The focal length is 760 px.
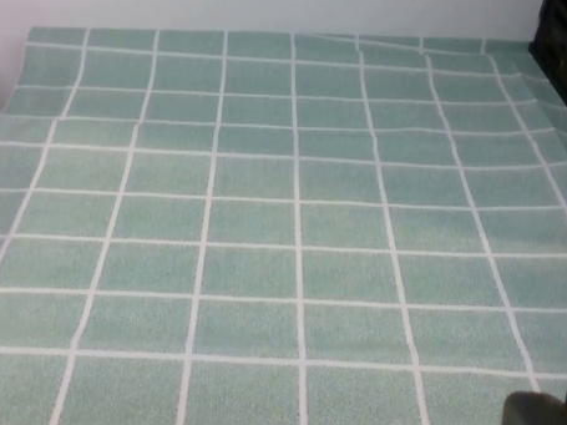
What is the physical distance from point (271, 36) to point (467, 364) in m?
0.34

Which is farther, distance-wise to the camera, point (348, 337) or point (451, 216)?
point (451, 216)

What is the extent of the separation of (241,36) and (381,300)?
0.29 meters

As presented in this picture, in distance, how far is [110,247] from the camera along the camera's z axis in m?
0.39

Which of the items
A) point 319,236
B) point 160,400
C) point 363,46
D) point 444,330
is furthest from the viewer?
point 363,46

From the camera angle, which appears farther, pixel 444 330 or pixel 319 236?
pixel 319 236

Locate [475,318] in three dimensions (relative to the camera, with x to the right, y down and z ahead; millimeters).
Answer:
(90, 50, 356)

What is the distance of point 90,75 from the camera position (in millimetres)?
533

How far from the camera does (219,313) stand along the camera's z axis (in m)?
0.35

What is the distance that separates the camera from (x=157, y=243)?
39.2 cm

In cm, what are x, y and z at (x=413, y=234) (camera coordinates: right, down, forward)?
(6.9, 1.2, 40.7)

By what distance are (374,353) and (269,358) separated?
0.154ft

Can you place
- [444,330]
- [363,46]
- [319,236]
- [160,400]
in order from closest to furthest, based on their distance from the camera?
[160,400] < [444,330] < [319,236] < [363,46]

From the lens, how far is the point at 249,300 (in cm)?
35.9

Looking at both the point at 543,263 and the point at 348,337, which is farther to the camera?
the point at 543,263

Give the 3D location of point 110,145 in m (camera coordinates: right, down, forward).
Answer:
(-0.106, -0.041, 0.465)

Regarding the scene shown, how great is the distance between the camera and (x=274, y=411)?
306 mm

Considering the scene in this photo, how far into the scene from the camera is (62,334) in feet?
1.10

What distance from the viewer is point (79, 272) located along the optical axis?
37.1cm

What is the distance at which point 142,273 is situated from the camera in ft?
1.22

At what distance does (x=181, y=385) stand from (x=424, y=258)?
14.7 centimetres

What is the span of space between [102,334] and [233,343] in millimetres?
59

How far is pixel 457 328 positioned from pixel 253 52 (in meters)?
0.29
